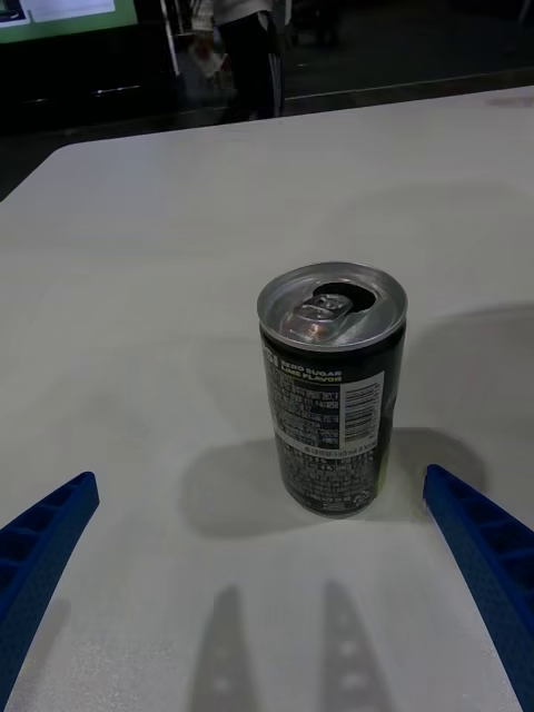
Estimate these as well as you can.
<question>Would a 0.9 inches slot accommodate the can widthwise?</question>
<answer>No.</answer>
